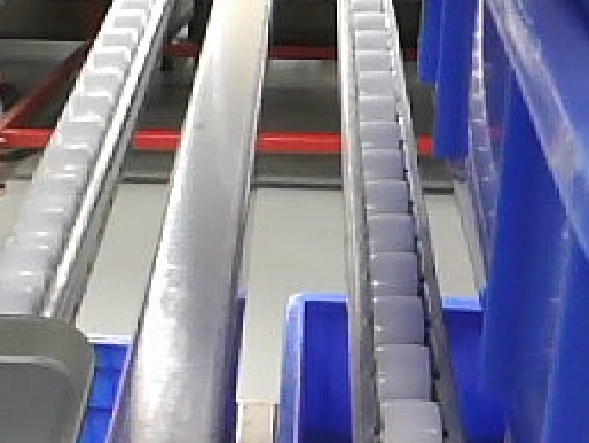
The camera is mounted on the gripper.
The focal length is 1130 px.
Q: When you look at this photo, can you tell me which of the two, the spot at (574, 24) or the spot at (372, 311), is positioned farther away from the camera that took it?
A. the spot at (372, 311)
B. the spot at (574, 24)
A: A
Q: Which has the larger depth value, the spot at (200, 405) or the spot at (425, 278)?
A. the spot at (200, 405)
B. the spot at (425, 278)
A: B
Q: Camera-to-spot at (532, 223) range?
A. 9.4 cm
B. 18.8 cm
C. 37.5 cm
A: C
Q: How far from the spot at (425, 278) is the spot at (466, 134)?
A. 14.8 cm
B. 21.5 cm
C. 10.2 cm
D. 31.2 cm
A: C
Q: Length of the straight line joining the spot at (200, 405) and the spot at (372, 311)?
A. 30.0 cm
B. 14.3 cm
A: B
Q: Find the real distance, not the image one, between the spot at (532, 223) and the spot at (574, 24).
A. 8.7 cm
B. 14.8 cm
A: A
Q: Along the viewing direction, how far away is the spot at (377, 278)?
A. 88.2 cm
B. 53.8 cm
A: B
Q: Let me know the depth of the spot at (466, 134).
A. 9.8 cm
B. 60.0 cm
C. 32.8 cm
D. 17.9 cm
A: B
